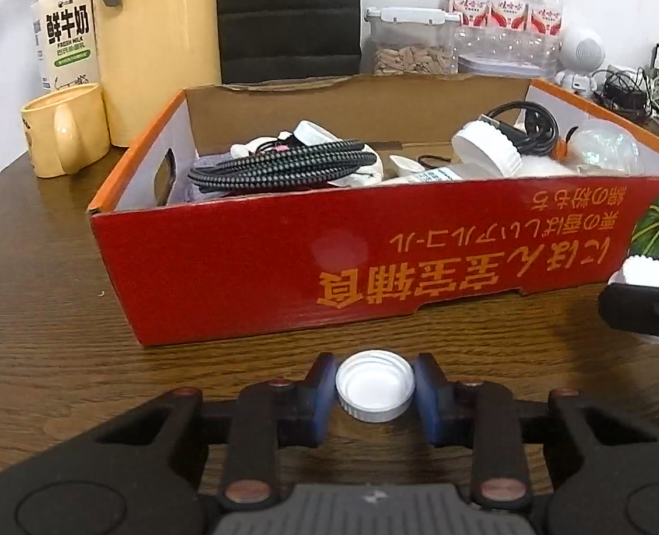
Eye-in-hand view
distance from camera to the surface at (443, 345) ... 7.4 inches
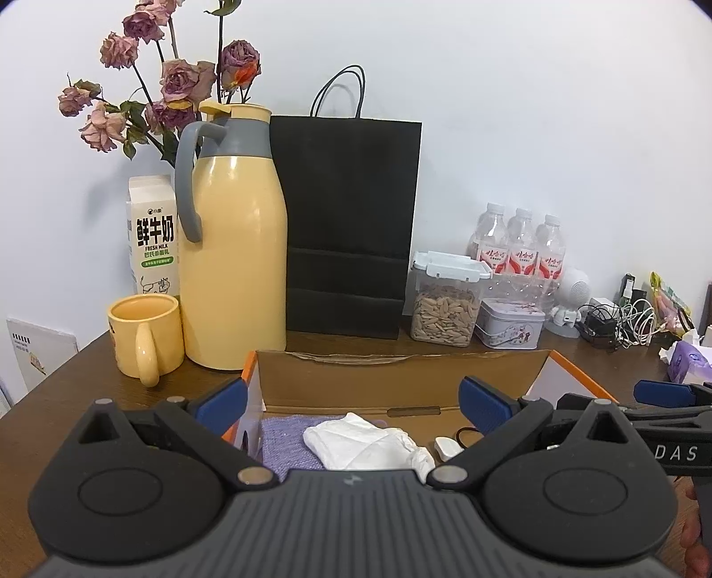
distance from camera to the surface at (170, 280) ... 17.8 inches
